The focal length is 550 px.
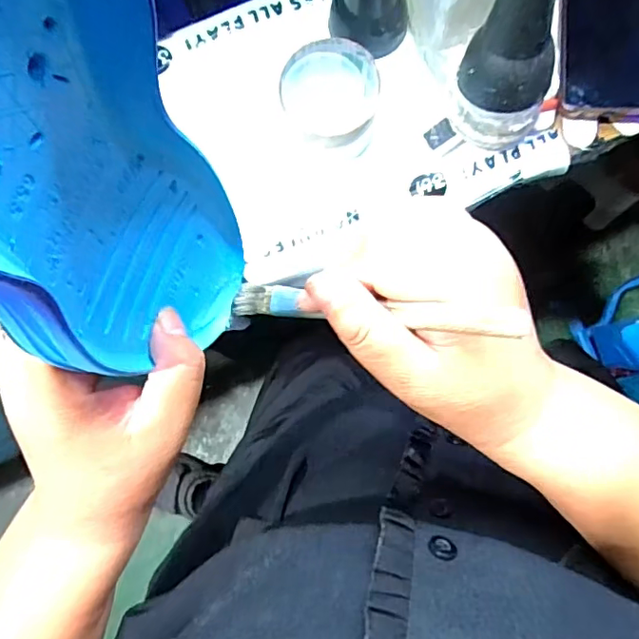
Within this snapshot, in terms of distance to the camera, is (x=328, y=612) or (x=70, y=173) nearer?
(x=70, y=173)

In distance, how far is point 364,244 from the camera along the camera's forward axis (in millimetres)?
476

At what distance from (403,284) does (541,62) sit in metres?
0.195

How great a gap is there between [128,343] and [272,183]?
28.6cm

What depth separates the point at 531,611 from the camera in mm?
218

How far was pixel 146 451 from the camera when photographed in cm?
23.6

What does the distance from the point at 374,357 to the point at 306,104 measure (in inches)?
13.35

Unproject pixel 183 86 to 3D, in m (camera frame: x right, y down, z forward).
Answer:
(-0.122, -0.209, 0.495)

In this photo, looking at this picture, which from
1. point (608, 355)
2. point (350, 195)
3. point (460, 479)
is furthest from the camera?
point (608, 355)

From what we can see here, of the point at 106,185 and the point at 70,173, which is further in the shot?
the point at 106,185

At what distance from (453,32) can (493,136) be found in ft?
0.288

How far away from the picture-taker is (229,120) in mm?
490

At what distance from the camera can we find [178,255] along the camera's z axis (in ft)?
0.820

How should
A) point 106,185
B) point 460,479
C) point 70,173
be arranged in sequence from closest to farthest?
1. point 70,173
2. point 106,185
3. point 460,479

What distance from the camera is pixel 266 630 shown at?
20.1 centimetres

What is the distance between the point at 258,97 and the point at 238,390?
0.769m

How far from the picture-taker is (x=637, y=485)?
23.3cm

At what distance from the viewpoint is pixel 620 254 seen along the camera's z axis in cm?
123.2

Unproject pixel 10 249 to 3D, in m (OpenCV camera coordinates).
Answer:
(-0.078, -0.018, 0.140)

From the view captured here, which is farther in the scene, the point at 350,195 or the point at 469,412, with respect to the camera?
the point at 350,195

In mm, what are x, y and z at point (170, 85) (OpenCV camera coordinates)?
(-133, -210, 494)

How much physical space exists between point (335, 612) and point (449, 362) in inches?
4.10

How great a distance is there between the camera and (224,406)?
116.9cm
